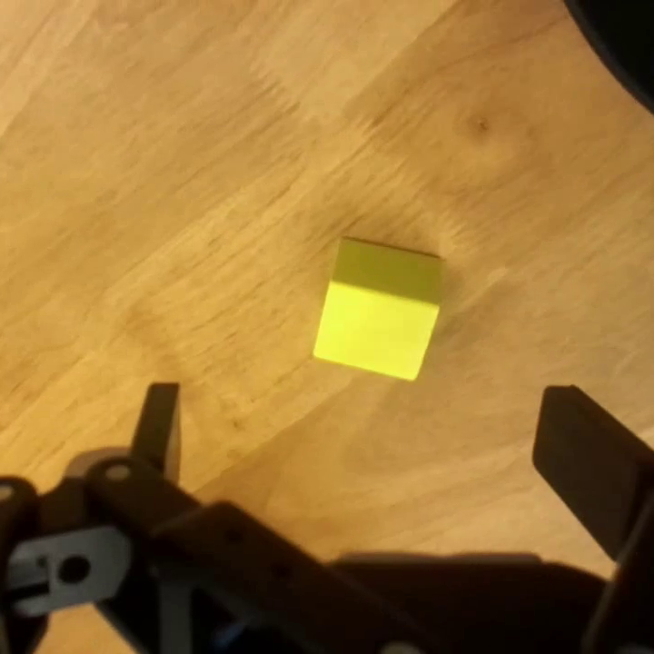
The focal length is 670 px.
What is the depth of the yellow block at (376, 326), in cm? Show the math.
Actual span: about 4.3 cm
Opposite edges: (366, 370), (395, 247)
Apparent span = sqrt((395 - 366)^2 + (370 - 247)^2) = 126 px
Depth = focal length * actual span / apparent span = 670 * 4.3 / 126 = 22.9 cm
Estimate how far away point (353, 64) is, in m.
0.20
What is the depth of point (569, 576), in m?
0.09
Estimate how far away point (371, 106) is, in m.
0.21
